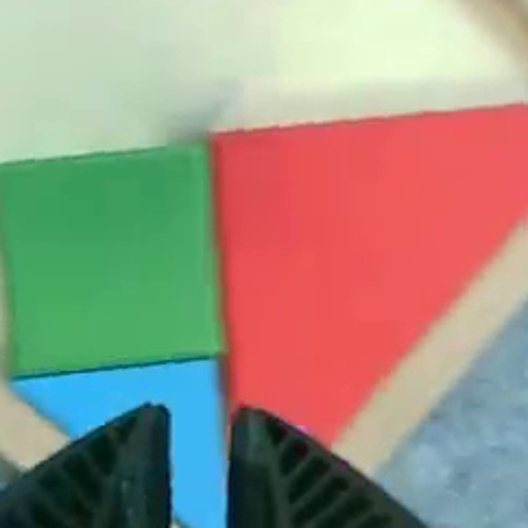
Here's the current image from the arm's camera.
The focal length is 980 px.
Does the green square measure less than 4.9 cm in width? Write 1 for yes and 0 for no. 1
With the red triangle at (x=387, y=241) as the goal, is the required motion of the small light-blue triangle at (x=90, y=393) to the left or to the right in the image? right
Using the small light-blue triangle at (x=90, y=393) as the anchor, which vertical direction in the image is the green square? Answer up or down. up
Toward which side of the frame must the red triangle at (x=387, y=241) be moved to get to the green square? Say left or right. left
Using the red triangle at (x=387, y=241) as the origin, is the small light-blue triangle at (x=90, y=393) up or down along the image's vertical axis? down
